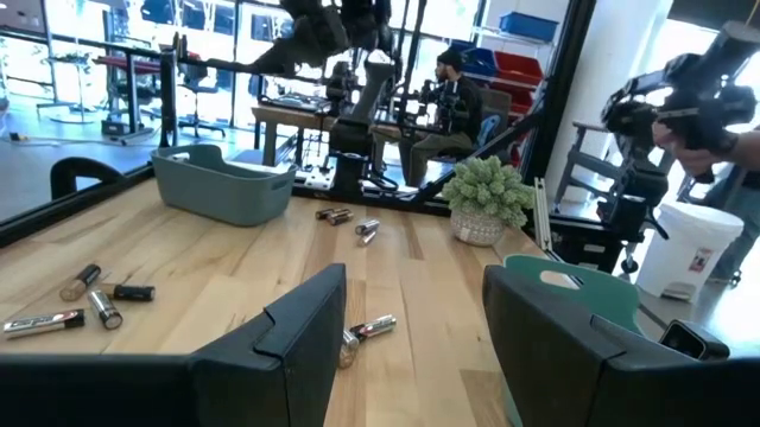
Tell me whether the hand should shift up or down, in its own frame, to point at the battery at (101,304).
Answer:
down
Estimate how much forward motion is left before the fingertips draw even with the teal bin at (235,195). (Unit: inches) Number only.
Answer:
14.5
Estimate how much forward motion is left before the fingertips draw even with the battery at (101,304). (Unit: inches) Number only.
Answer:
6.8
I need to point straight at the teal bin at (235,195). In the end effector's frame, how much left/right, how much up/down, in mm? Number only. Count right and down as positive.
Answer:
-199, 84
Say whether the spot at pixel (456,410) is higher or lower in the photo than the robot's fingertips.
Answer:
lower
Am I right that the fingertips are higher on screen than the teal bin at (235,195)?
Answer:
no
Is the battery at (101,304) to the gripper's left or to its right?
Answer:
left
